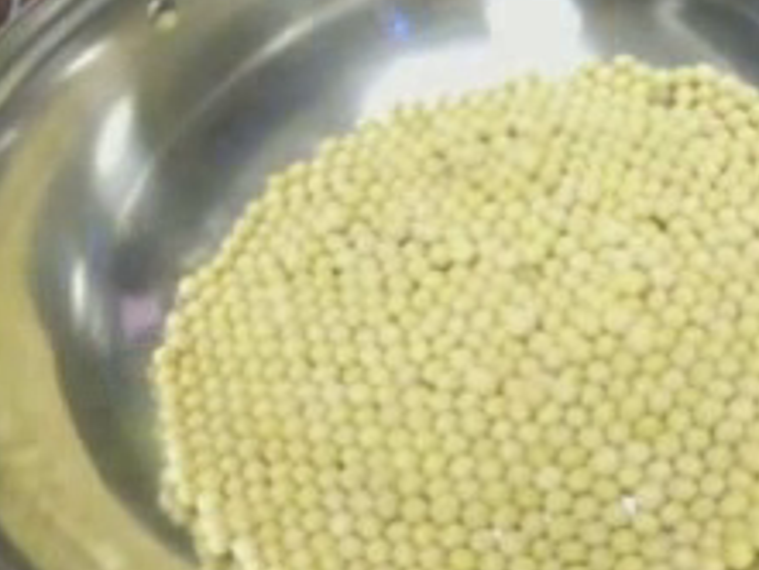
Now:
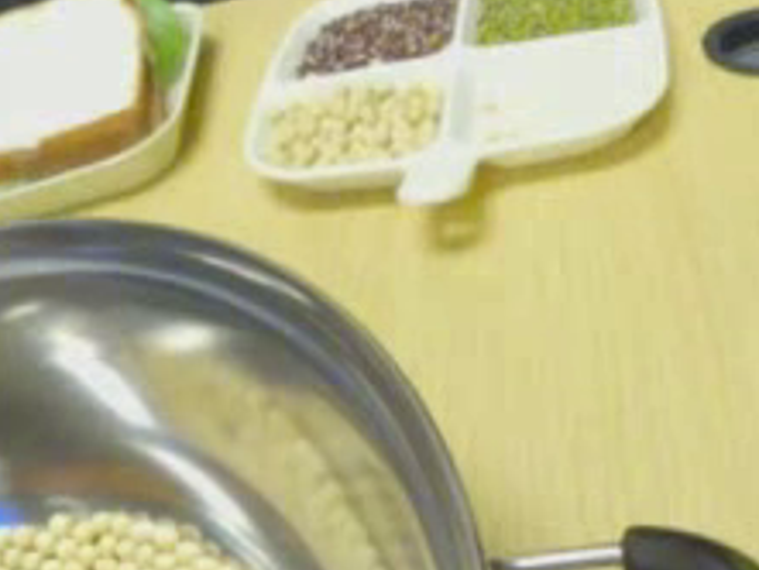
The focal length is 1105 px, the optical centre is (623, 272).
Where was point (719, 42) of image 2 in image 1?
out of view
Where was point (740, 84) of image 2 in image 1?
out of view
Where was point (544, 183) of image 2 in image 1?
out of view
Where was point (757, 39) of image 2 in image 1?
out of view
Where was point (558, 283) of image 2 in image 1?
out of view
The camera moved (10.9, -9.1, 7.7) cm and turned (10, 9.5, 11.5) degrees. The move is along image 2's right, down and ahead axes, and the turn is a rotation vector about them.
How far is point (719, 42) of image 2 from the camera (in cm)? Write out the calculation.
Same point in image 1: out of view, so can't triangulate
Depth ≈ 43.1 cm
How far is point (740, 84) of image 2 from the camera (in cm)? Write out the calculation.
Same point in image 1: out of view, so can't triangulate
Depth ≈ 40.9 cm
